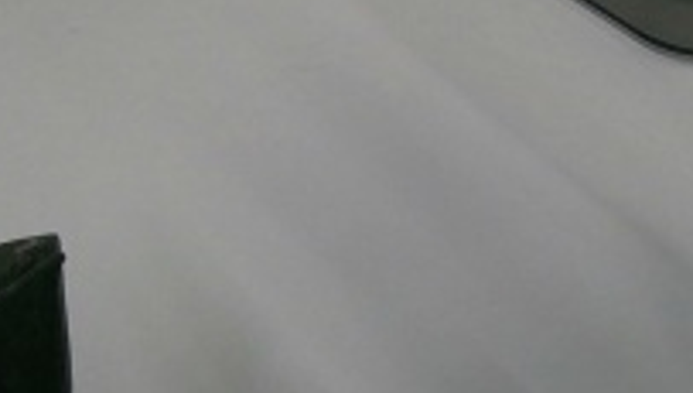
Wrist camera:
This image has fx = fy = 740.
Input: Find the depth of the spot at pixel x=472, y=206.
Output: 15.5cm
Input: Compare the depth of the spot at pixel x=305, y=124 and the spot at pixel x=643, y=387. Which is farther?
Output: the spot at pixel x=305, y=124
Input: Depth of the spot at pixel x=670, y=162 from the viewer?
Output: 15.7cm
Input: Find the distance between the spot at pixel x=15, y=63 and the camera.
Output: 18.8cm
